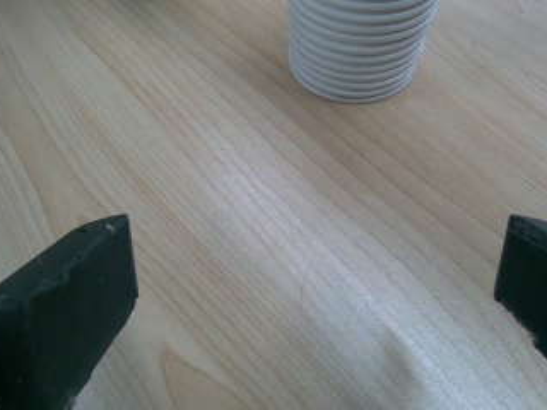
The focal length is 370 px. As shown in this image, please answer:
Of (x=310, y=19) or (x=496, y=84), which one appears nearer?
(x=310, y=19)

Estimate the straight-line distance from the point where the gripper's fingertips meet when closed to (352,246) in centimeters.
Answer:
5.0

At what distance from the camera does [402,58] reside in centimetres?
18.0

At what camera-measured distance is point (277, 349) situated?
137 millimetres

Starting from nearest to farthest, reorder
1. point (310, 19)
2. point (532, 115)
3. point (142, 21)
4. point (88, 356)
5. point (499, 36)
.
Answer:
point (88, 356)
point (310, 19)
point (532, 115)
point (499, 36)
point (142, 21)

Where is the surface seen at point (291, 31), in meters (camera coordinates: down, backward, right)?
(-0.090, -0.191, 0.009)

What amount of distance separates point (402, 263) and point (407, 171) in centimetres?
4.7

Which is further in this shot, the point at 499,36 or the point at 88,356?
the point at 499,36

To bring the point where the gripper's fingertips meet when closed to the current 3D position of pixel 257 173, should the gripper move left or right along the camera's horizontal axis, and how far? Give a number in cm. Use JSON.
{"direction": "left", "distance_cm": 1.9}

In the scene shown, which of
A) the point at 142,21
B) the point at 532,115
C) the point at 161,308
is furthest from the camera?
the point at 142,21

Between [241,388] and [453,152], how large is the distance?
0.142m

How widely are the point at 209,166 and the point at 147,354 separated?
0.087m

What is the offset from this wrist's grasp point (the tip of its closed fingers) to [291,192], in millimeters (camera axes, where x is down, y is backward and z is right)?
(-12, -59, -3)

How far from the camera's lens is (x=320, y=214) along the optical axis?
164 millimetres

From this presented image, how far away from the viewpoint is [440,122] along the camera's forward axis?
0.188 metres

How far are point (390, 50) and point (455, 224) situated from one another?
3.34 inches

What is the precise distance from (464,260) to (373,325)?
4.8cm

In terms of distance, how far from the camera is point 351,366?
13.2cm

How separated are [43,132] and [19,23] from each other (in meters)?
0.108

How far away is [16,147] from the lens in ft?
0.632

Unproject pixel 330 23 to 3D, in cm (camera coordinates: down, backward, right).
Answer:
(-7.9, -16.1, 2.5)

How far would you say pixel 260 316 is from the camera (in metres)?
0.143

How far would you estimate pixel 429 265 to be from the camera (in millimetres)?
150

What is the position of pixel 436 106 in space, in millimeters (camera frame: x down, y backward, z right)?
(-52, -194, 86)

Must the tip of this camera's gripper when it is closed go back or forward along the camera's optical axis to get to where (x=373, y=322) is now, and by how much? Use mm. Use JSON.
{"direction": "forward", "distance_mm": 28}

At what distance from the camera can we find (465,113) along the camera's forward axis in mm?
190

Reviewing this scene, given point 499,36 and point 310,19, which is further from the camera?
point 499,36
